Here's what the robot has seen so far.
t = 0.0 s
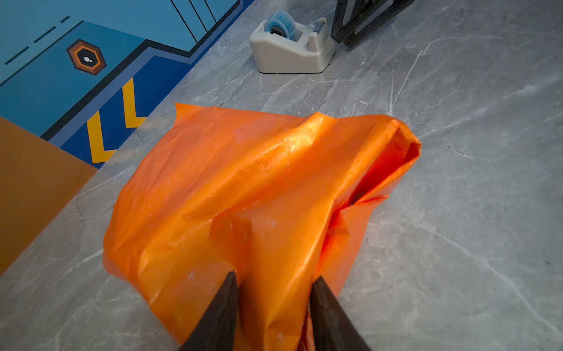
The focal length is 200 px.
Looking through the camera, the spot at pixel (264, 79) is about thirty-one centimetres away.
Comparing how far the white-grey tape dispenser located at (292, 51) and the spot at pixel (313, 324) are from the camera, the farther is the white-grey tape dispenser located at (292, 51).
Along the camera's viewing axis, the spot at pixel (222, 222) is eleven centimetres out.
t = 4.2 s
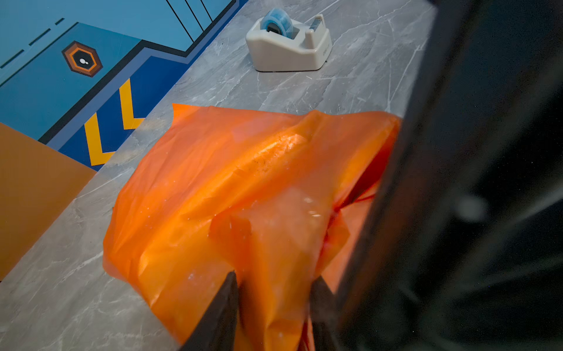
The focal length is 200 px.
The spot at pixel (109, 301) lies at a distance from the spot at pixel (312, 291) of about twenty-four centimetres.
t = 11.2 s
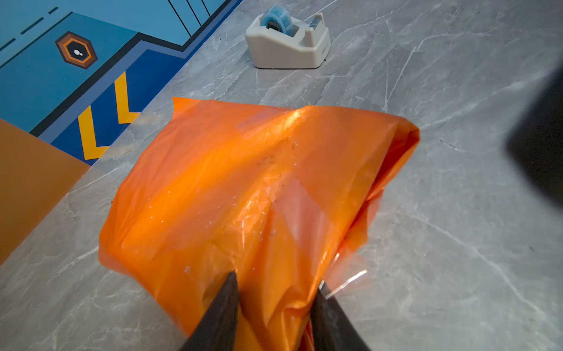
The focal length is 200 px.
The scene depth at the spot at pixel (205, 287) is ten centimetres.
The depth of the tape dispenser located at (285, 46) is twenty-seven centimetres.
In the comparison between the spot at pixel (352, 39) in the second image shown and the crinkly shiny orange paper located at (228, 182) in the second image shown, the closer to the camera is the crinkly shiny orange paper located at (228, 182) in the second image shown.
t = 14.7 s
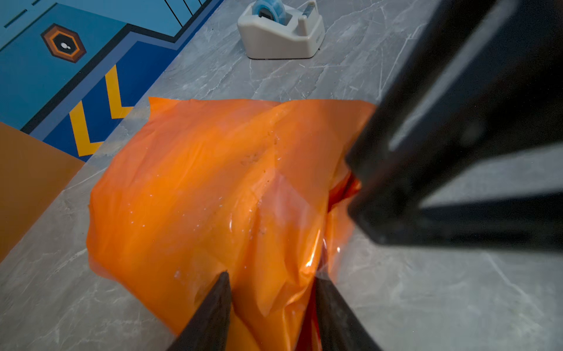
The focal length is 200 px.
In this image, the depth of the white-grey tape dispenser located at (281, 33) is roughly twenty-six centimetres.
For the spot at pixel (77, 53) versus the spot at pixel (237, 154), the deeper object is the spot at pixel (77, 53).
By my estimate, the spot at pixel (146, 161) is fifteen centimetres from the camera.
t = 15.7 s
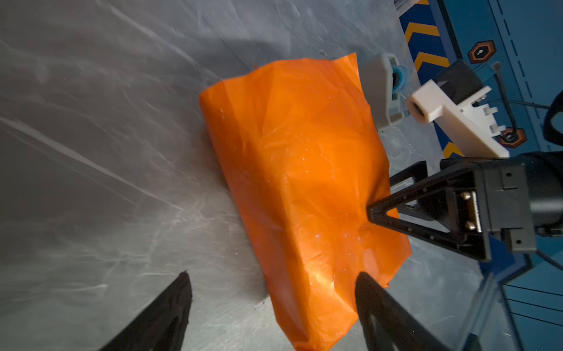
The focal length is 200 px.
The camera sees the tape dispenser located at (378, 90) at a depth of thirty-four centimetres.
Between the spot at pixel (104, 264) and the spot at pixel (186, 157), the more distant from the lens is the spot at pixel (186, 157).
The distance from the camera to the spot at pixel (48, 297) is thirteen centimetres.
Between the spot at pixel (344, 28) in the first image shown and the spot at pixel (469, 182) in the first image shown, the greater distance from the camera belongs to the spot at pixel (344, 28) in the first image shown.
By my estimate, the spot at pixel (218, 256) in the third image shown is ten centimetres from the camera.
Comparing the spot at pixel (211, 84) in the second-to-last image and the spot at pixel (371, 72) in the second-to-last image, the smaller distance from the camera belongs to the spot at pixel (371, 72) in the second-to-last image.
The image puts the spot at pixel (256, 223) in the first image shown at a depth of nine centimetres.
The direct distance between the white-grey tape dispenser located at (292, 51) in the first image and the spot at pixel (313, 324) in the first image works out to twenty-eight centimetres.
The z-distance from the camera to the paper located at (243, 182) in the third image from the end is twelve centimetres.
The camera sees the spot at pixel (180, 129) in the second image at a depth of eighteen centimetres.
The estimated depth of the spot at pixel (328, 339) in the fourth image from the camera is eight centimetres.
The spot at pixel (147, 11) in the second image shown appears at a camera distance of thirty-seven centimetres.
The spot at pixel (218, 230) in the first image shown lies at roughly eleven centimetres from the camera.
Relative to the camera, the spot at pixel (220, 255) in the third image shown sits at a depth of ten centimetres.
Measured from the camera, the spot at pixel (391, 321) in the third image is thirteen centimetres away.
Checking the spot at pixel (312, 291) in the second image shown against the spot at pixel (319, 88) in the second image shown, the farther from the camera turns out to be the spot at pixel (319, 88) in the second image shown.
